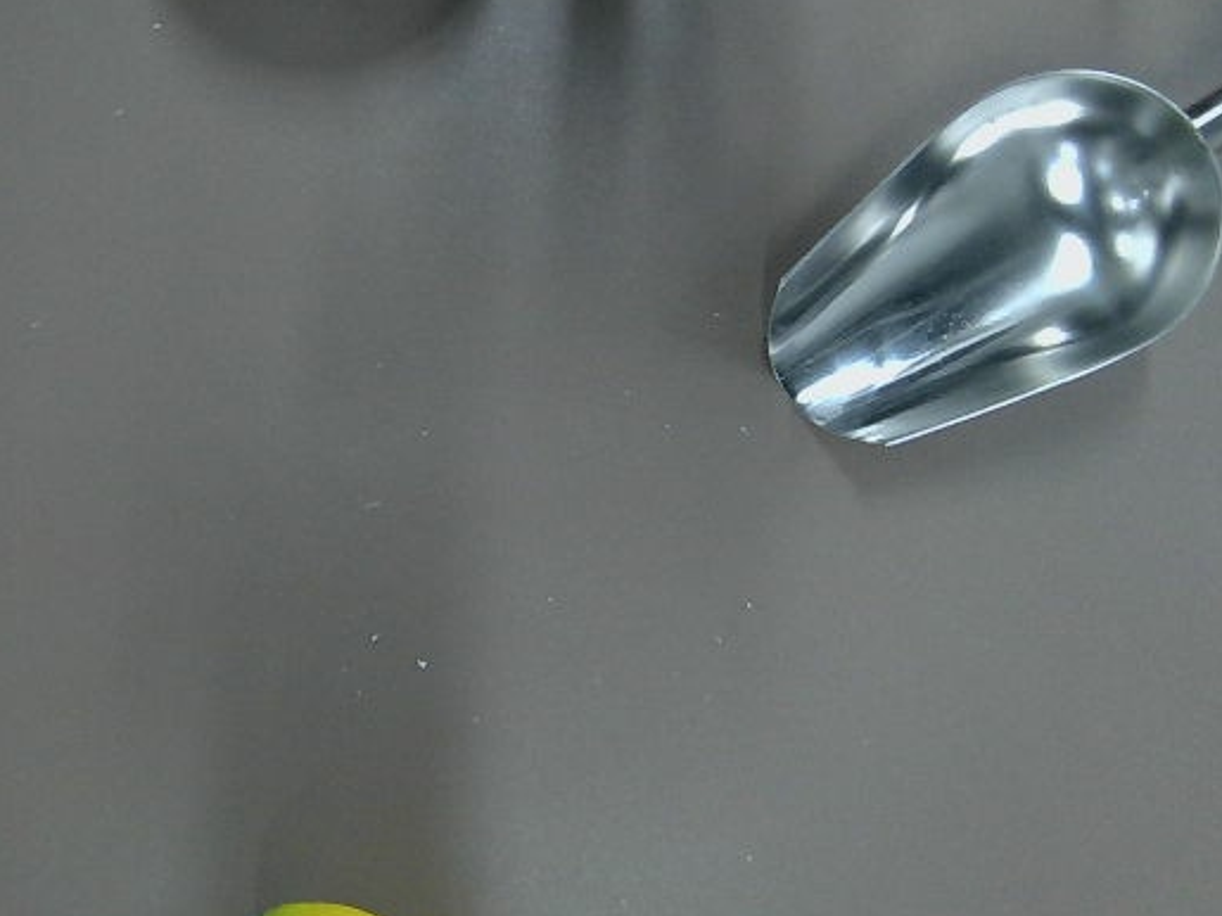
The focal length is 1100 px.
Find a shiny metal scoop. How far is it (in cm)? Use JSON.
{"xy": [1045, 240], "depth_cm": 36.6}
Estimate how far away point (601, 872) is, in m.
0.38
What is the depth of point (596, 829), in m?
0.38
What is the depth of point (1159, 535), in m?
0.38
